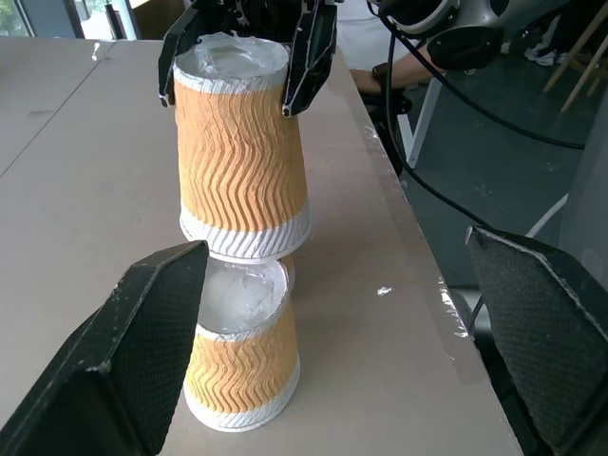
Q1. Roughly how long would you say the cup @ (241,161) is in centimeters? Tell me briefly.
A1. Looks like 10.5 centimetres.

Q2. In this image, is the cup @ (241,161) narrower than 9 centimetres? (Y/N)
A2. Y.

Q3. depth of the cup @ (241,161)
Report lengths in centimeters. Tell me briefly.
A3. About 15.9 centimetres from the camera.

